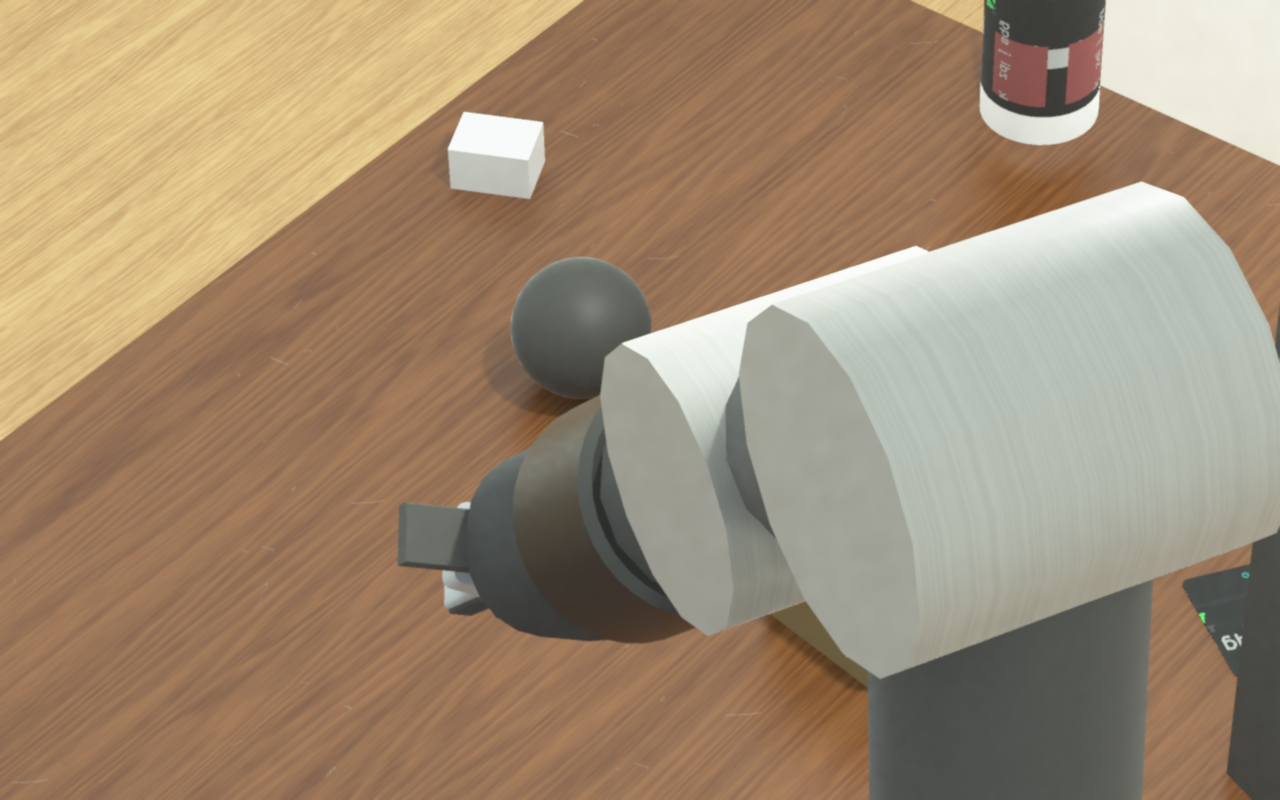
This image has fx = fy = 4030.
What depth does the camera see the ball at [576, 323] at? Answer: about 1585mm
What depth does the camera see pixel [814, 465] at? Answer: about 841mm
What depth does the camera see the block at [496, 155] at? Answer: about 1707mm
What depth does the camera see pixel [1009, 302] at? Answer: about 822mm
What depth does the camera see pixel [1270, 646] at? Answer: about 1404mm
What depth does the camera see pixel [1110, 85] at? Answer: about 2274mm
Ranking pixel [735, 436] and pixel [816, 515] by distance from the camera, which comes out farther? Answer: pixel [735, 436]
